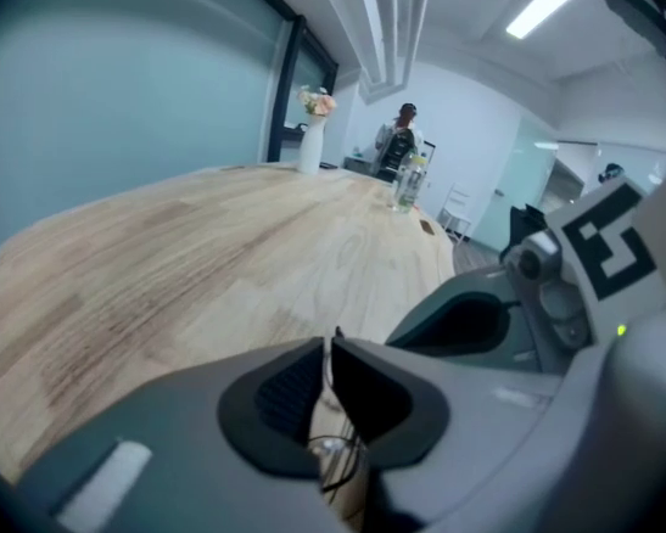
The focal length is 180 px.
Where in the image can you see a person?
[398, 140]

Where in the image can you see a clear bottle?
(409, 181)

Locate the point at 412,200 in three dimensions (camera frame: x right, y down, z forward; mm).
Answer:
(256, -209, 540)

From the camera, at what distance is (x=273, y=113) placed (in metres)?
1.043

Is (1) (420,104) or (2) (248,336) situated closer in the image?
(2) (248,336)

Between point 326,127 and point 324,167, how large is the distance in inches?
54.49

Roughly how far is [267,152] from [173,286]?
144.8 centimetres

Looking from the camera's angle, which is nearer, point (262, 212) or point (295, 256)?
point (295, 256)

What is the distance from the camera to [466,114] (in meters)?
1.944

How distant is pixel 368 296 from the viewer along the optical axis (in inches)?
9.23

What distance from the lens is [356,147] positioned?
2.707m

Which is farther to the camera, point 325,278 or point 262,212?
point 262,212

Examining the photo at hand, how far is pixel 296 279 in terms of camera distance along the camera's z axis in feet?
0.747

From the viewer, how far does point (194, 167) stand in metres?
0.703

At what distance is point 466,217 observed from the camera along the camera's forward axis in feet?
9.217

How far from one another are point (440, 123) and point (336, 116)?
1753mm

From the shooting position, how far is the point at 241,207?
35.6cm

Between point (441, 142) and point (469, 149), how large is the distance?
48.9 centimetres

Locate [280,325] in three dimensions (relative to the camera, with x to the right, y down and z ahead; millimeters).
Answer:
(-50, 58, 171)

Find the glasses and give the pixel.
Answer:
(337, 461)
